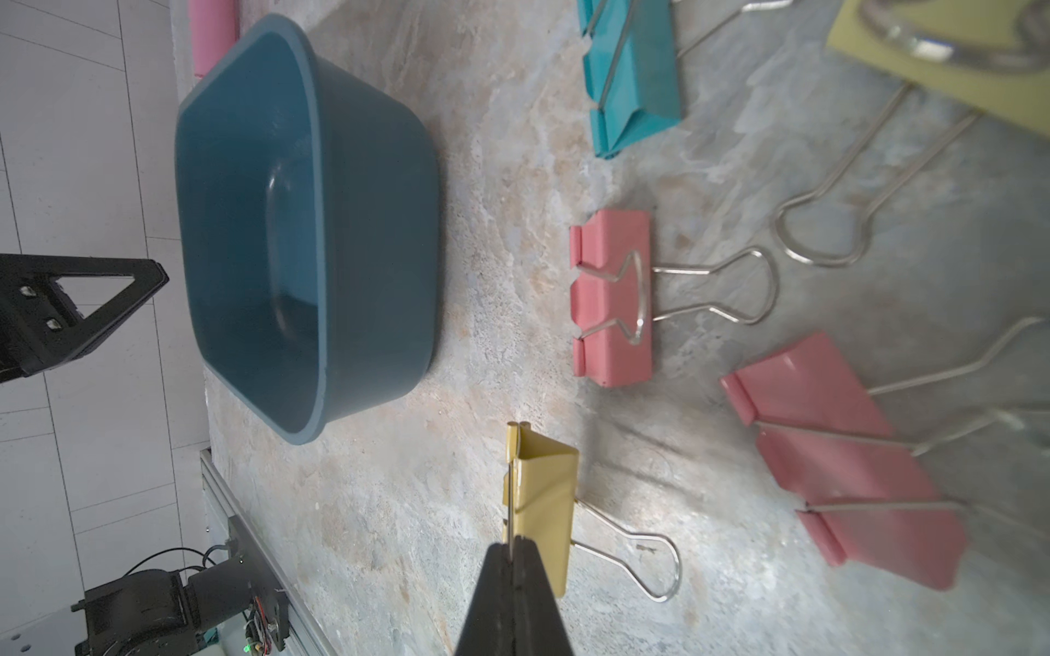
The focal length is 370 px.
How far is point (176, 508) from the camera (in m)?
0.675
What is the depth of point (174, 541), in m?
0.684
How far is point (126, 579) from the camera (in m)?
0.399
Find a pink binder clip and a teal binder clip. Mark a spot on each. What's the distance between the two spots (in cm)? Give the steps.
Pink binder clip: at (610, 297), depth ≈ 11.6 cm
Teal binder clip: at (629, 62), depth ≈ 10.1 cm
Difference across the image ≈ 5.8 cm
Depth difference = 11.6 - 10.1 = 1.5 cm
Straight-line distance = √(difference across the image² + depth difference²) = √(5.8² + 1.5²) = 6.0 cm
